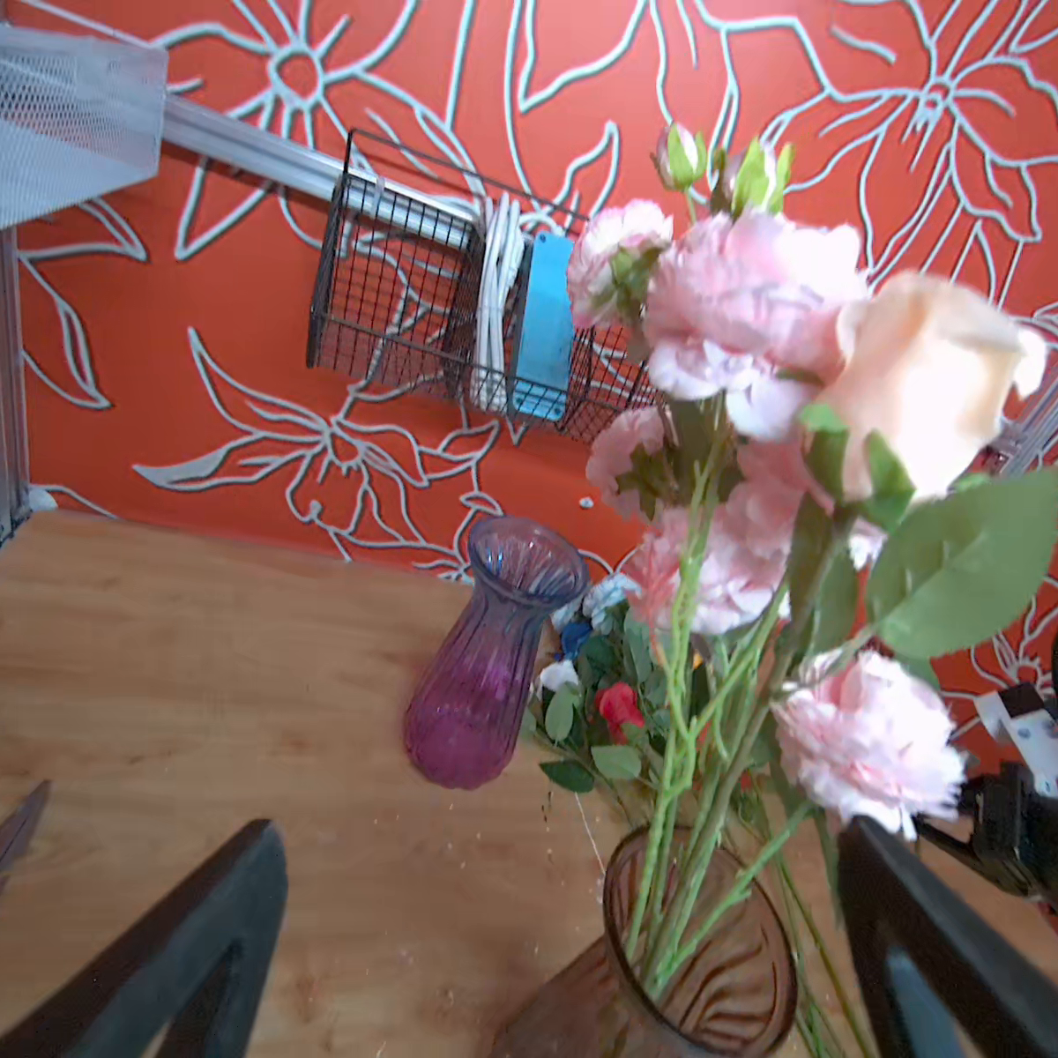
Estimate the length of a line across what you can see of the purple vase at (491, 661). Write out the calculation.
Physical size ≈ 23.1 cm
Edges: (447, 787), (540, 526)
Size in the image = √((540 − 447)² + (787 − 526)²) = 277 px
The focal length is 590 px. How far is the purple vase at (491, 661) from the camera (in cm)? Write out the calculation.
Distance = focal length × physical size ÷ size in the image = 590 × 23.1 ÷ 277 = 49.2 cm
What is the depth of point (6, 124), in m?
0.286
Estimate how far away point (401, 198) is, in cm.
53.6
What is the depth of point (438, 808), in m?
0.515
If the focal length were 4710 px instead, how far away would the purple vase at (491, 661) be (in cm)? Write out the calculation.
Distance = focal length × physical size ÷ size in the image = 4710 × 23.1 ÷ 277 = 392.8 cm
